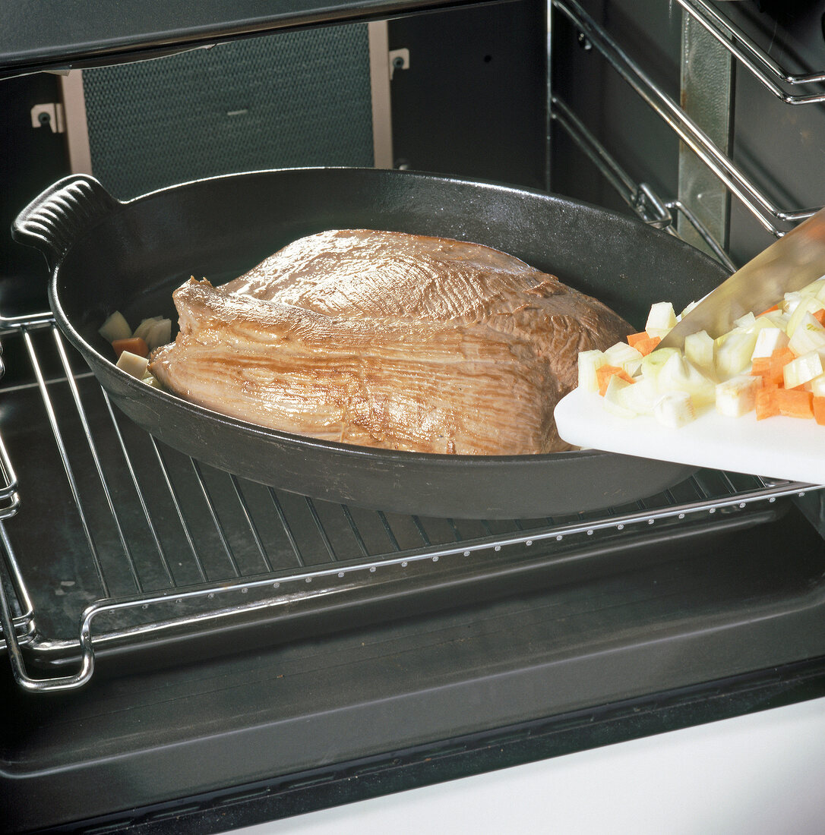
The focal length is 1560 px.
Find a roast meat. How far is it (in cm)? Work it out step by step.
Location: (387, 343)
Endpoints: (163, 347), (621, 336)
Apparent size = sqrt((621 - 163)^2 + (347 - 336)^2) = 458 px
Physical size ≈ 22.5 cm
Distance from the camera = focal length * physical size / apparent size = 1560 * 22.5 / 458 = 76.6 cm
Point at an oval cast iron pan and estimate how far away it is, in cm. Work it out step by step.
Location: (349, 198)
Endpoints: (13, 233), (690, 468)
Apparent size = sqrt((690 - 13)^2 + (468 - 233)^2) = 717 px
Physical size ≈ 39.0 cm
Distance from the camera = focal length * physical size / apparent size = 1560 * 39.0 / 717 = 84.9 cm
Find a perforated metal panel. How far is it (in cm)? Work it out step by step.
Location: (233, 109)
Endpoints: (90, 134), (368, 86)
Apparent size = sqrt((368 - 90)^2 + (134 - 86)^2) = 282 px
Physical size ≈ 16.9 cm
Distance from the camera = focal length * physical size / apparent size = 1560 * 16.9 / 282 = 93.5 cm
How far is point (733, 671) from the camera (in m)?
0.761
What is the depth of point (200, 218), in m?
0.894
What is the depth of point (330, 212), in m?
0.917
